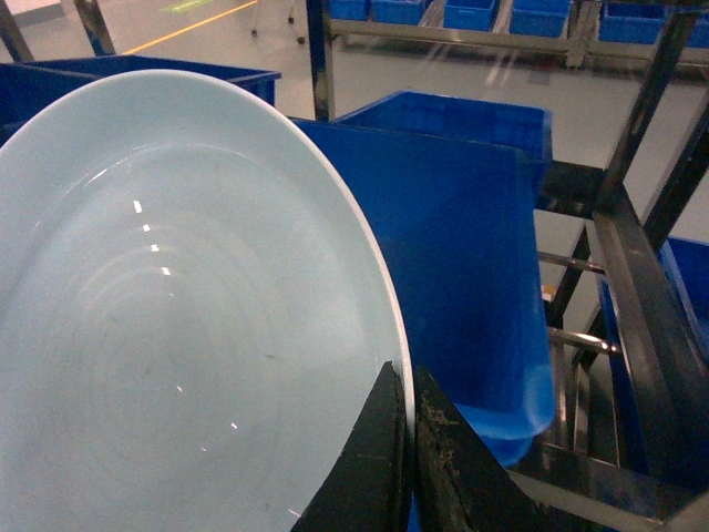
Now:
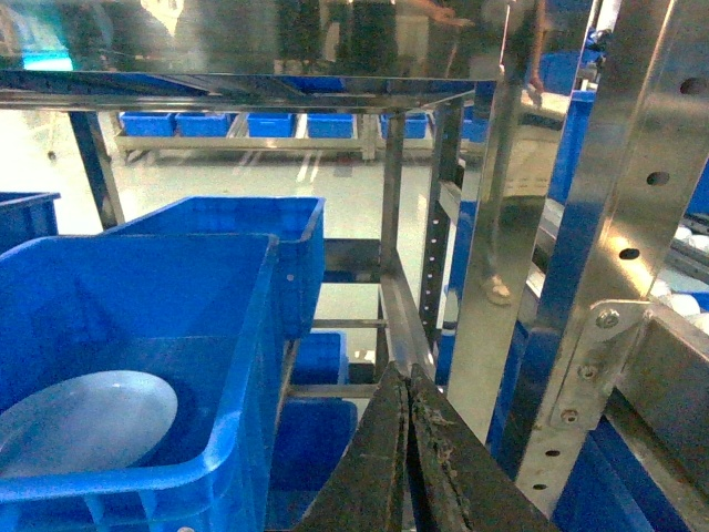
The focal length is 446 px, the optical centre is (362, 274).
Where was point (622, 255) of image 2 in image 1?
out of view
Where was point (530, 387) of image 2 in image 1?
out of view
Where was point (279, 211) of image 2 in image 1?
[495, 119]
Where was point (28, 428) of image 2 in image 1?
hidden
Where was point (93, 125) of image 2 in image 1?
[324, 3]
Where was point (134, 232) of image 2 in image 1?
[356, 123]
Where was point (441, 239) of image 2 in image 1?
[689, 182]
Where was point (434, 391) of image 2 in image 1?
on the gripper
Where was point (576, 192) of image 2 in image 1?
out of view
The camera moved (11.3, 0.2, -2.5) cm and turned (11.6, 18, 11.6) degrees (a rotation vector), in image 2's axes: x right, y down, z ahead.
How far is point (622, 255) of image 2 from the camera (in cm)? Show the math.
Same point in image 1: out of view, so can't triangulate
Depth ≈ 27.8 cm
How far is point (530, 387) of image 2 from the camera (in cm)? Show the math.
Same point in image 1: out of view, so can't triangulate
Depth ≈ 36.6 cm
